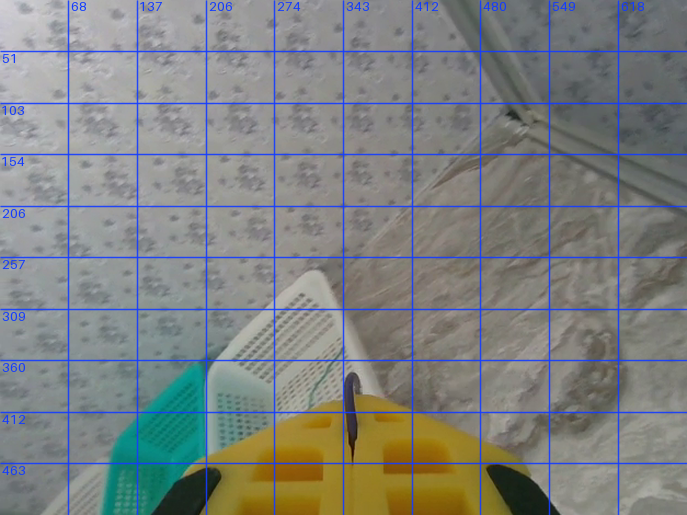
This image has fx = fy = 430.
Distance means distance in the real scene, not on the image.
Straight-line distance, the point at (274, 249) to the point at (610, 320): 480 millimeters.
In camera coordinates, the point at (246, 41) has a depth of 528 millimeters.
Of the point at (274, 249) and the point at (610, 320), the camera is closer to the point at (610, 320).
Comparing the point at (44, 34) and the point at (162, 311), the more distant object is the point at (162, 311).
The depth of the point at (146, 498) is 728 millimeters.
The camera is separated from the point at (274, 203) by 660 millimeters.
